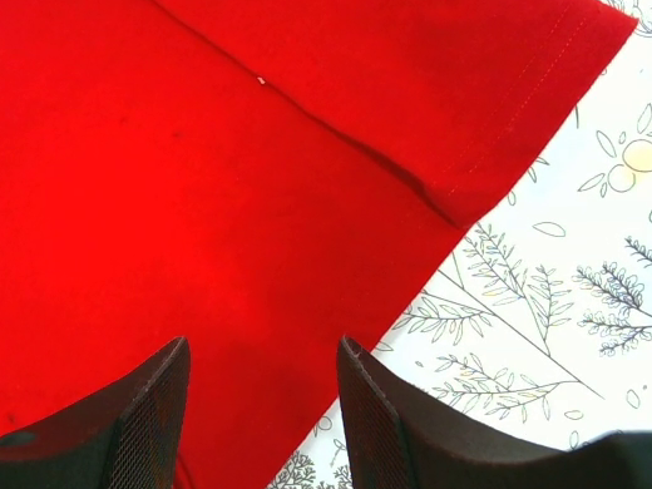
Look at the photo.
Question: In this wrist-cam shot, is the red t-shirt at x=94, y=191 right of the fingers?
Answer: No

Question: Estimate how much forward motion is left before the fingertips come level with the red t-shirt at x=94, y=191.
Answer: The red t-shirt at x=94, y=191: 8.7 cm.

